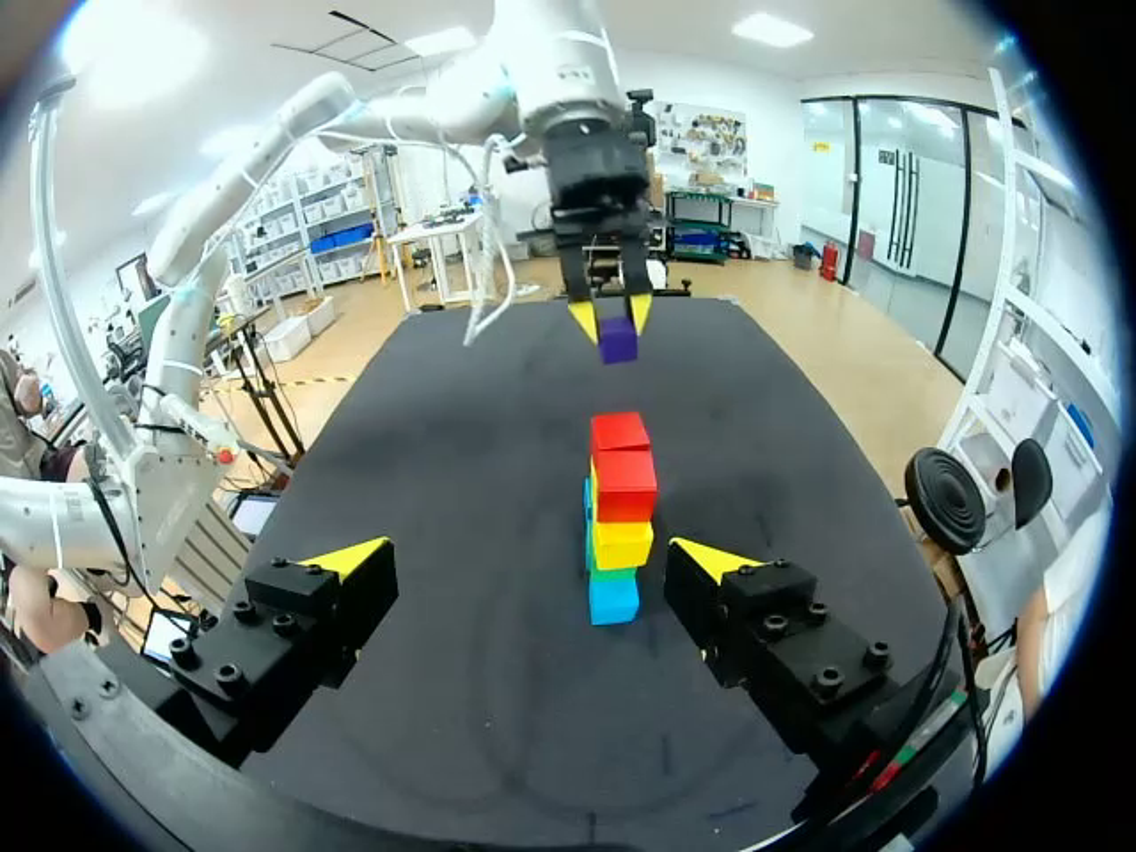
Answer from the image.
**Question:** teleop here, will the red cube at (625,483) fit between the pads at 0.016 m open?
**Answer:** no

